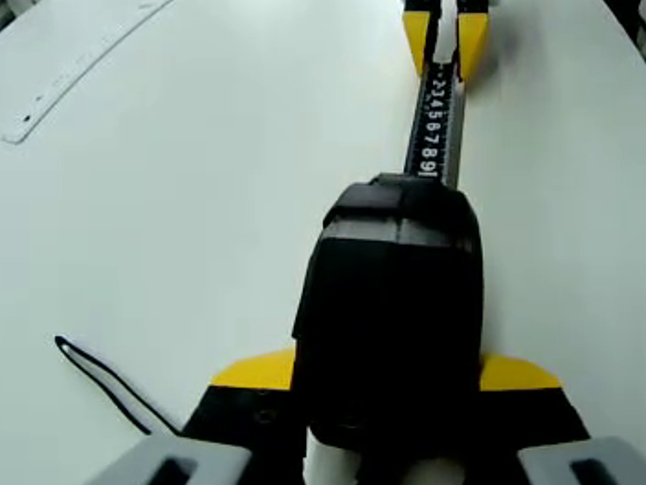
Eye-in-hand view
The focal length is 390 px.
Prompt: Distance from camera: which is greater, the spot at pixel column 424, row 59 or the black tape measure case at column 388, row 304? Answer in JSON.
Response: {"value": "spot at pixel column 424, row 59"}

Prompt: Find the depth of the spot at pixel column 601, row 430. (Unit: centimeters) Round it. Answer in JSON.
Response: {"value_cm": 12}

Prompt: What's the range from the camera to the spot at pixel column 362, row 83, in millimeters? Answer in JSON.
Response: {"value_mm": 258}

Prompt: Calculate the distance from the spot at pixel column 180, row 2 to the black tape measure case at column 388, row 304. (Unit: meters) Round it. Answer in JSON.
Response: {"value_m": 0.49}

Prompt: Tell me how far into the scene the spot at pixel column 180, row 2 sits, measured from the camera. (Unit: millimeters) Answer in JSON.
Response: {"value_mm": 405}

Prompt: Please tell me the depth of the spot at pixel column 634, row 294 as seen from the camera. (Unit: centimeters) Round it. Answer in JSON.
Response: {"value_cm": 15}

